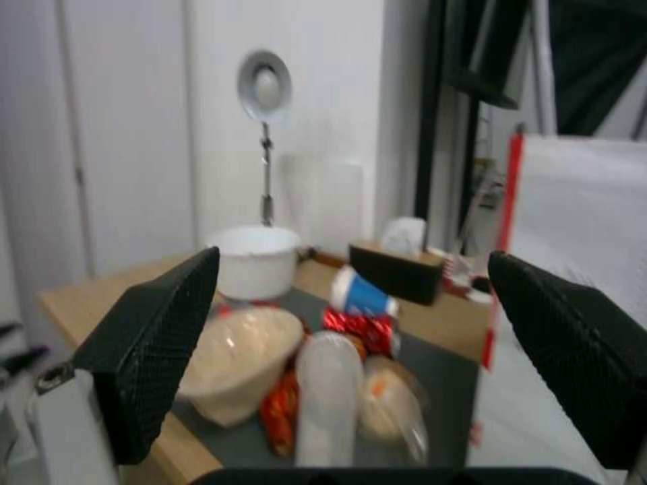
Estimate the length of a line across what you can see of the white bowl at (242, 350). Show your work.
Physical size ≈ 18.3 cm
Endpoints: (204, 416), (267, 308)
Size in pixels = √((267 - 204)² + (416 - 308)²) = 125 px
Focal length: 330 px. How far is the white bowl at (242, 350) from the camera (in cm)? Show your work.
Distance = focal length · physical size / size in pixels = 330 · 18.3 / 125 = 48.3 cm
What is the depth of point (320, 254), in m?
1.017
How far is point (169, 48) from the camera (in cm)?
129.1
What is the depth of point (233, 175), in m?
1.315
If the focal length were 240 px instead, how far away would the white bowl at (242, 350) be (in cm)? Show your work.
Distance = focal length · physical size / size in pixels = 240 · 18.3 / 125 = 35.1 cm
